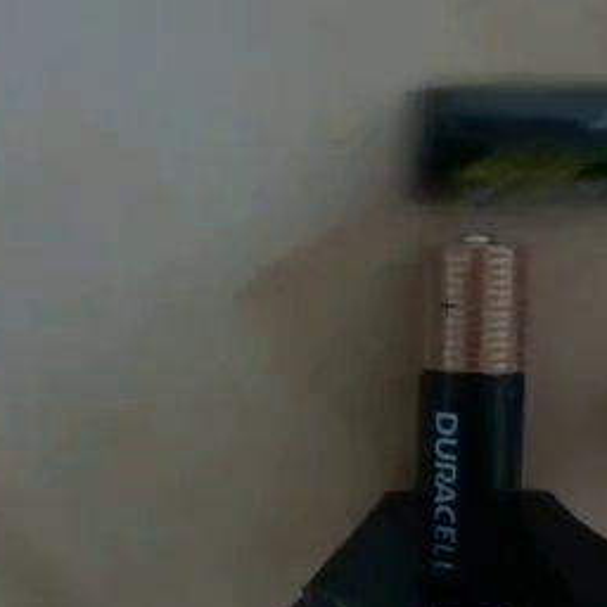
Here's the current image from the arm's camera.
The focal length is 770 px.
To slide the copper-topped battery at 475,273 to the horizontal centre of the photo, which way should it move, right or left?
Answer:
Left
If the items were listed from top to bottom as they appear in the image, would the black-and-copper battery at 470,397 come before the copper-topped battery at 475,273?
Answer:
No
